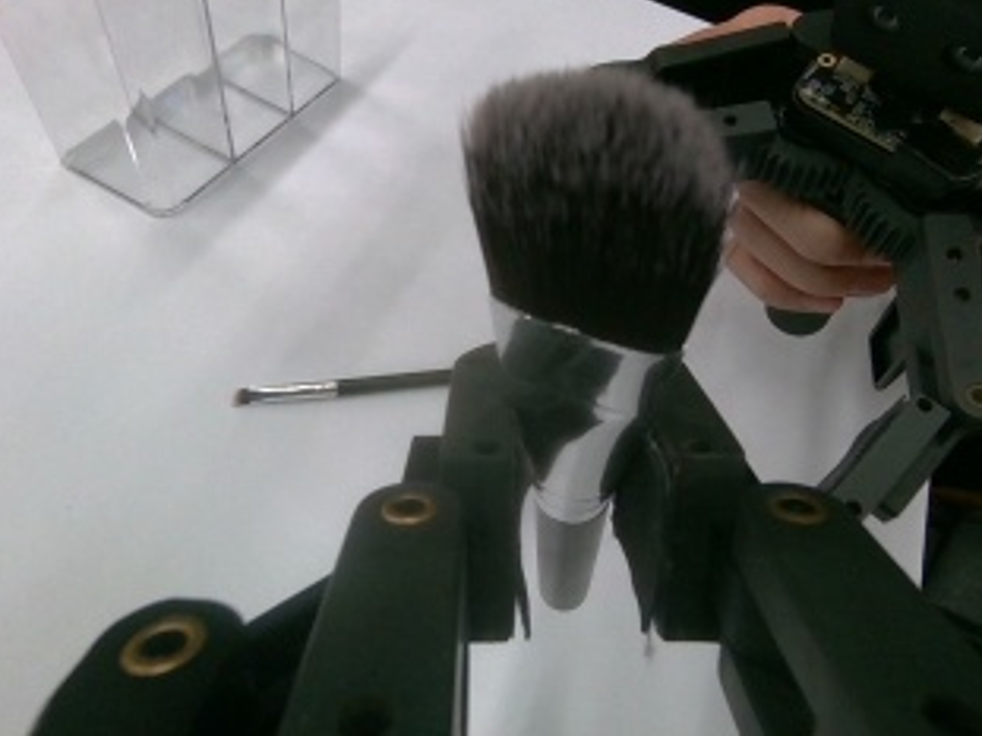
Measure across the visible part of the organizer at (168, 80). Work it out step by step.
Actual size ≈ 11.9 cm
Edge pixels: (29, 96), (317, 96)
Size in pixels = 317 - 29 = 288 px
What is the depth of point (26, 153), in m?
0.284
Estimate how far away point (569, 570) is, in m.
0.122
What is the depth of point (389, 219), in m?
0.300
